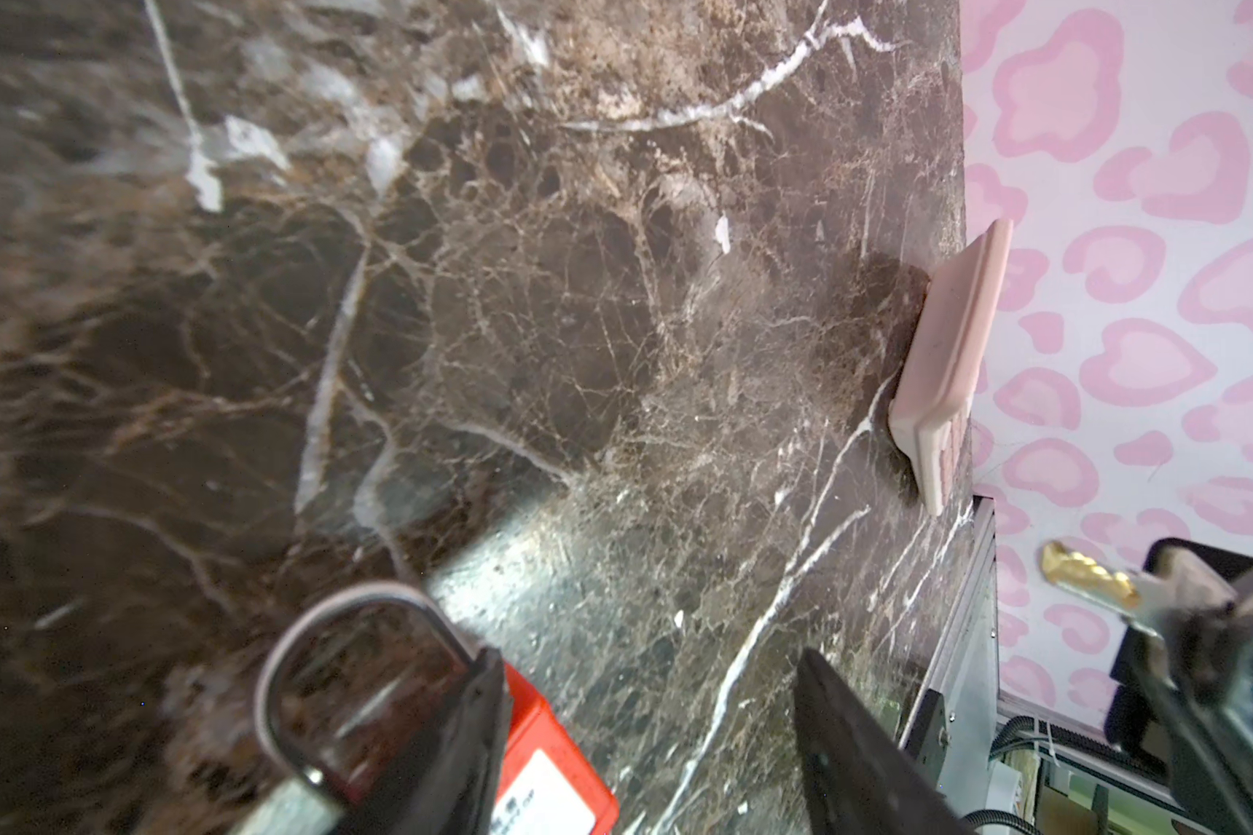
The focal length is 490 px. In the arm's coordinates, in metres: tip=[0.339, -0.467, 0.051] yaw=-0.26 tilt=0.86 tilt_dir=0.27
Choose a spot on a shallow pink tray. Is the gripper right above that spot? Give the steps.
Shallow pink tray: at (930, 408)
Spot straight below the gripper: (532, 610)
Offset right in the image ~ 0.211 m
Offset up in the image ~ 0.034 m
Image right, in the arm's axes = (cos(yaw), sin(yaw)) = (cos(-0.26), sin(-0.26)) = (0.966, -0.257)
Image up, in the arm's axes = (-sin(yaw), cos(yaw)) = (0.257, 0.966)
Move = offset right * image right + offset up * image up = 0.211 * (0.966, -0.257) + 0.034 * (0.257, 0.966) = (0.213, -0.021) m
New position = tip + move = (0.339, -0.467) + (0.213, -0.021) = (0.552, -0.488) m
Length of the move = sqrt(0.213**2 + (-0.021)**2) = 0.214 m
Lined up (within 0.02 m)? 0.214 >= 0.02, so no
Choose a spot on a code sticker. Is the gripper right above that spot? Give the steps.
Code sticker: at (542, 806)
Spot straight below the gripper: (532, 610)
Offset right in the image ~ -0.010 m (measured parallel to the ground, though from here the point appears right of the landing spot)
Offset up in the image ~ -0.029 m
Image right, in the arm's axes = (cos(yaw), sin(yaw)) = (cos(-0.26), sin(-0.26)) = (0.966, -0.257)
Image up, in the arm's axes = (-sin(yaw), cos(yaw)) = (0.257, 0.966)
Move = offset right * image right + offset up * image up = -0.010 * (0.966, -0.257) + (-0.029) * (0.257, 0.966) = (-0.017, -0.025) m
New position = tip + move = (0.339, -0.467) + (-0.017, -0.025) = (0.322, -0.492) m
Length of the move = sqrt((-0.017)**2 + (-0.025)**2) = 0.030 m
Lined up (within 0.02 m)? 0.030 >= 0.02, so no
